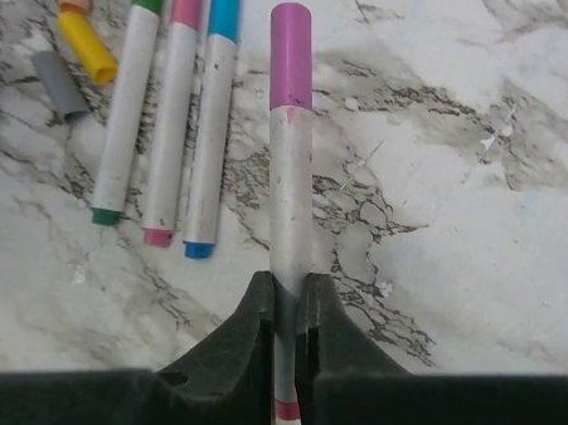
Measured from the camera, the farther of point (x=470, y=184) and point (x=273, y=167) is point (x=470, y=184).
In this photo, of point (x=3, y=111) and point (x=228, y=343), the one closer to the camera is point (x=228, y=343).
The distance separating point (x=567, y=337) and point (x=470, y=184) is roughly 75 millimeters.
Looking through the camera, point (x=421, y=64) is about 208 millimeters away.
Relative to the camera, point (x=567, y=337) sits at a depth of 196 millimeters.
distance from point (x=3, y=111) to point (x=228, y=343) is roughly 189 millimeters
